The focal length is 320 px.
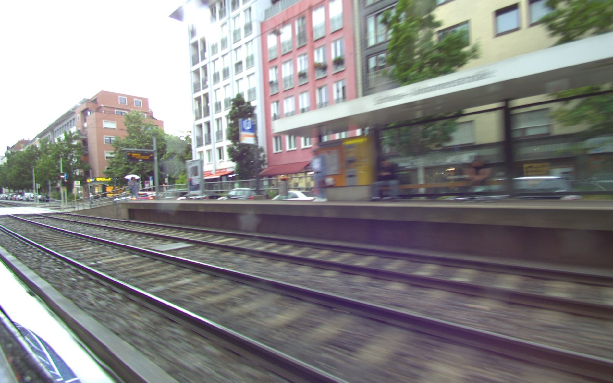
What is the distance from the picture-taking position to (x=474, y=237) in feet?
23.6

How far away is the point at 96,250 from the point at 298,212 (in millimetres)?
5747

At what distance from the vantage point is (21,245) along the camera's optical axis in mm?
10332

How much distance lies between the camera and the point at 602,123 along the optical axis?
40.5 ft

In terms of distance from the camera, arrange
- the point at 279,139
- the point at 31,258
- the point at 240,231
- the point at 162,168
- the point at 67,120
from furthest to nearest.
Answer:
the point at 67,120 → the point at 162,168 → the point at 279,139 → the point at 240,231 → the point at 31,258

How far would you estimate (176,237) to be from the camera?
10.2 m

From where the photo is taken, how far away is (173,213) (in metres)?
16.4

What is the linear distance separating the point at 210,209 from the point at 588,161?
16.9 metres

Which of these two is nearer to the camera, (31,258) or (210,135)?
(31,258)

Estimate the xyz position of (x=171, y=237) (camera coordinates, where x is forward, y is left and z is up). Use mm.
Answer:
(10458, 4394, -1453)

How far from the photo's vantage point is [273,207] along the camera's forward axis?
10370 millimetres

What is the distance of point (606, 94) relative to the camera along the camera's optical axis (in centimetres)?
1078

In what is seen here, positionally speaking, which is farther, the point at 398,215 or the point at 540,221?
the point at 398,215

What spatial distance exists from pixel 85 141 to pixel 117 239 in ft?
215

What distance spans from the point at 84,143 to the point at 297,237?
70.9 metres

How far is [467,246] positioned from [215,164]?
29.7 meters

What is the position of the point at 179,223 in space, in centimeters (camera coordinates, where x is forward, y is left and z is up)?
(1544, 607, -150)

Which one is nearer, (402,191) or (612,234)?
(612,234)

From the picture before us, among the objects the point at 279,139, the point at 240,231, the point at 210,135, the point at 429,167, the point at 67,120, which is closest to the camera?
the point at 240,231

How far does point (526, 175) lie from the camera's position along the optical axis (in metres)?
7.91

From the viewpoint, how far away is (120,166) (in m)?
49.5

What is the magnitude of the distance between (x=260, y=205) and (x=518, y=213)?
7.19m

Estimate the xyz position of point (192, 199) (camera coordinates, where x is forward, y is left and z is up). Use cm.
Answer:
(1628, 573, -41)
